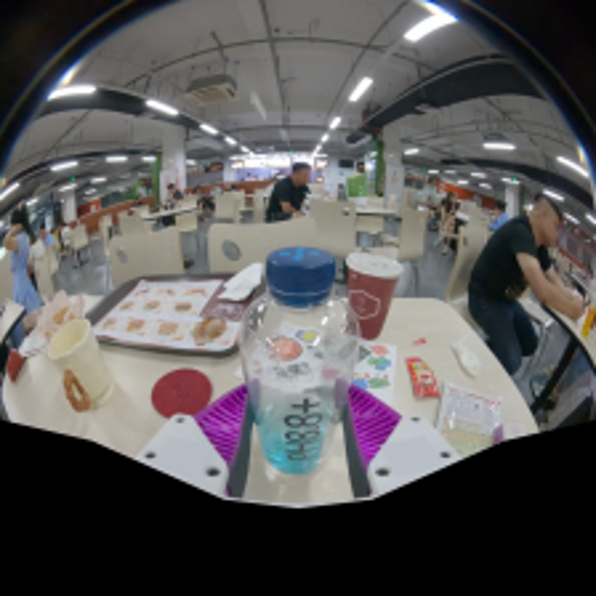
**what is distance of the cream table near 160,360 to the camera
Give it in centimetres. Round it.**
It's about 31 cm away.

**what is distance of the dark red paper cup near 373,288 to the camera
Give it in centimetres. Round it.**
It's about 33 cm away.

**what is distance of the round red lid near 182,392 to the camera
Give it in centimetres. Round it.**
It's about 26 cm away.

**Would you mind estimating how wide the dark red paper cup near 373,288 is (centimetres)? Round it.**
7 cm wide.

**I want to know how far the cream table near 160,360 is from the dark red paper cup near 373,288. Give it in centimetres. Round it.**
It comes to 35 cm.

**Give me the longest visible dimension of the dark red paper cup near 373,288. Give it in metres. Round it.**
It measures roughly 0.14 m.

